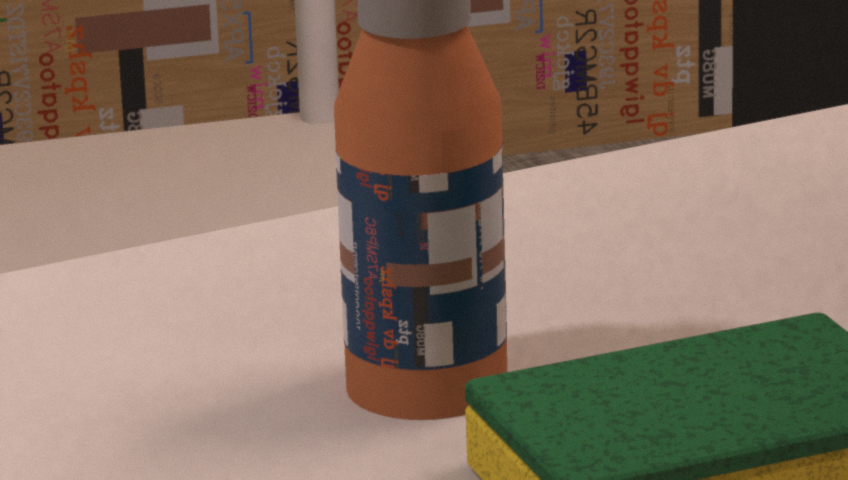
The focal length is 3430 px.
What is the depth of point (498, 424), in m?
0.875
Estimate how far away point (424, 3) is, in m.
0.896
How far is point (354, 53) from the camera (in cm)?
91.4
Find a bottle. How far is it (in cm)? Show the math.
Pixel: (419, 211)
Opposite edges: (338, 211), (503, 206)
Size in the image = √((503 - 338)² + (211 - 206)²) = 165 px
Real size ≈ 4.4 cm
Depth = focal length × real size / size in the image = 3430 × 4.4 / 165 = 91.5 cm
